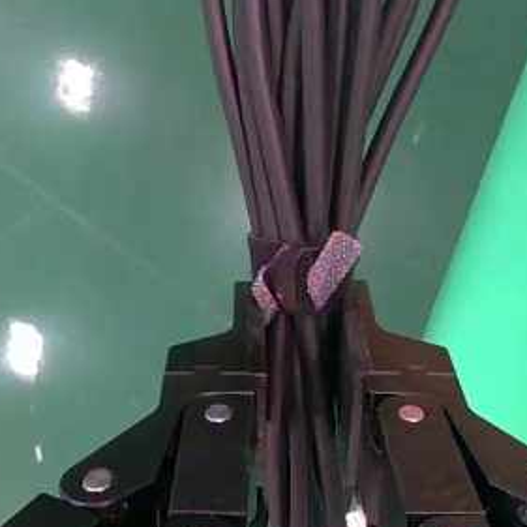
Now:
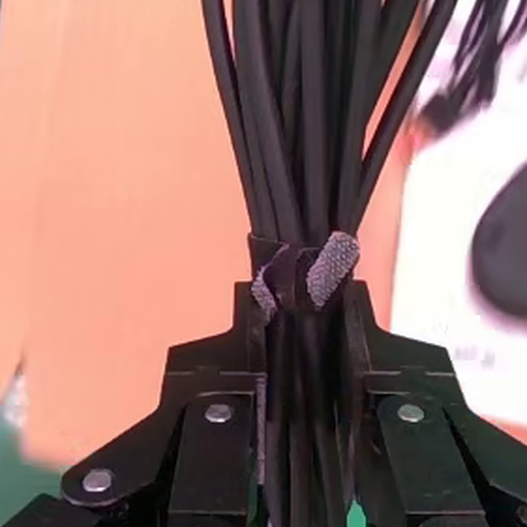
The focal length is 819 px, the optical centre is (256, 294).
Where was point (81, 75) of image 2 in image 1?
out of view
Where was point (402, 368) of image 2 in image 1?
on the gripper
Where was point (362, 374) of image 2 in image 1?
on the gripper
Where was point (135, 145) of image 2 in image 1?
out of view
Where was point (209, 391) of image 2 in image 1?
on the gripper
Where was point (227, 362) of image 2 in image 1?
on the gripper
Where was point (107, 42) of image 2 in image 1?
out of view
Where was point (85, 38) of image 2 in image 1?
out of view
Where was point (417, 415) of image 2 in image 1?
on the gripper
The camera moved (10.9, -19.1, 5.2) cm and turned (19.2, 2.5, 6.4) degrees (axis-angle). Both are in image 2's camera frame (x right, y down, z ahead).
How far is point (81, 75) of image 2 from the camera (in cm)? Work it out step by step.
Match in image 1: out of view, so can't triangulate
Estimated depth ≈ 45.2 cm
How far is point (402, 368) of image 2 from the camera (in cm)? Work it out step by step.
Match in image 1: it moves with the camera, so can't triangulate
Estimated depth ≈ 13.5 cm
